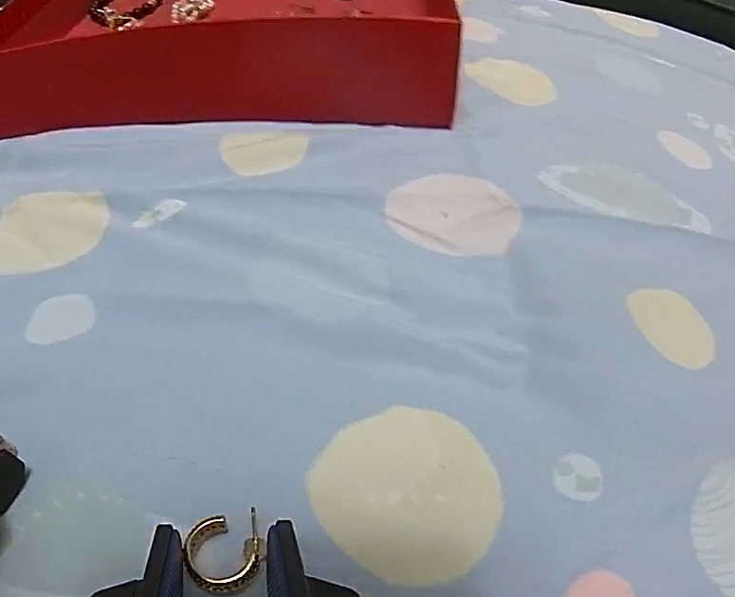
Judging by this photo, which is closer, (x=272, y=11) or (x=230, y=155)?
(x=230, y=155)

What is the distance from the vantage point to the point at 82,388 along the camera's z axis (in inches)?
5.88

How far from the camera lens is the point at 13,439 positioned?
137 mm

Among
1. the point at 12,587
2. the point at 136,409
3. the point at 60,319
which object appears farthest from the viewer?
the point at 60,319

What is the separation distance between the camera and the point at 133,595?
82 mm

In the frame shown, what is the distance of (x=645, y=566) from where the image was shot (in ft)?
0.403

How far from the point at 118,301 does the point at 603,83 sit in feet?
0.861

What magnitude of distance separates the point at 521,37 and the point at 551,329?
21.8 centimetres

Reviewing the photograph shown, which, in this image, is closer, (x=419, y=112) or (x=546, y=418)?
(x=546, y=418)

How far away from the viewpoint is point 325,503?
0.431ft

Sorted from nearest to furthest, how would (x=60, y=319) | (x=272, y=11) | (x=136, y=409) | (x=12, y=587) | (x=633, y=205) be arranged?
(x=12, y=587) < (x=136, y=409) < (x=60, y=319) < (x=633, y=205) < (x=272, y=11)

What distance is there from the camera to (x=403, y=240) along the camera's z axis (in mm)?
192

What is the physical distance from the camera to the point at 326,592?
0.092m

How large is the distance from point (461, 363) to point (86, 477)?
0.105 metres

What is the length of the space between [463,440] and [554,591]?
0.045m

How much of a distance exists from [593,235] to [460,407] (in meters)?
0.091

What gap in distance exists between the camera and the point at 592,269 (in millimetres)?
187

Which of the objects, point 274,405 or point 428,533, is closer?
point 428,533

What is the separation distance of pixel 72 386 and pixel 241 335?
0.169 ft

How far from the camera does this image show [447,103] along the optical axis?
0.752 feet

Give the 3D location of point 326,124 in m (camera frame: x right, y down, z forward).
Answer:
(-0.014, -0.073, 0.238)

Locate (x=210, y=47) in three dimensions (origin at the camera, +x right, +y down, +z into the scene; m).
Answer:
(-0.057, -0.102, 0.212)

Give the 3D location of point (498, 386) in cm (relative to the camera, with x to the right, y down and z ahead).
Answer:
(3.6, 2.3, 15.6)
